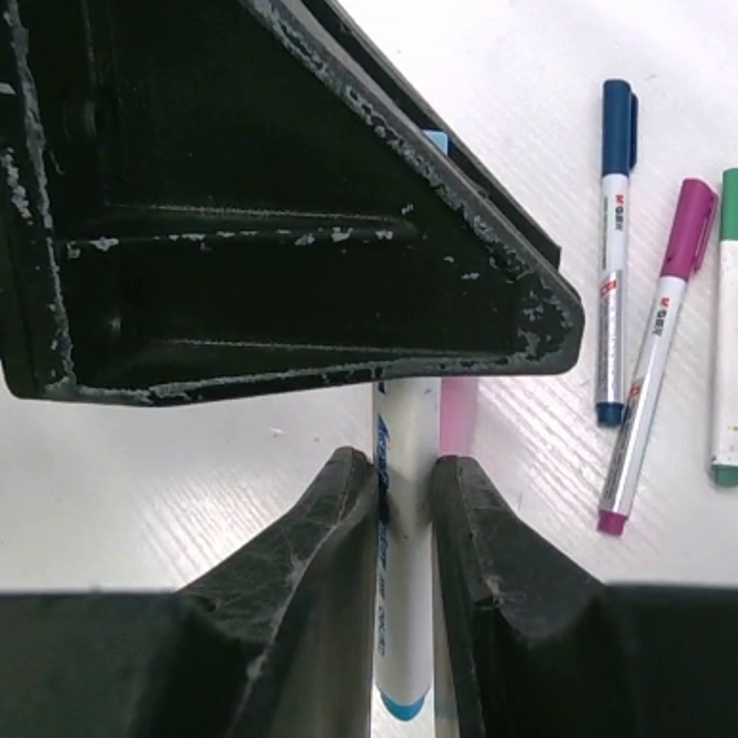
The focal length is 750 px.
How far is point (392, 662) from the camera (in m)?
0.15
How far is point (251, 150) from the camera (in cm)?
10.6
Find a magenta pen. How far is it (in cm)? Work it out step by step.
Position in the image: (698, 201)
Endpoints: (611, 534), (702, 182)
Apparent size = sqrt((702 - 611)^2 + (534 - 182)^2) = 364 px
Physical size: about 13.9 cm
Distance = focal length * physical size / apparent size = 750 * 13.9 / 364 = 28.6 cm
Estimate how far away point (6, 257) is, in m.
0.10
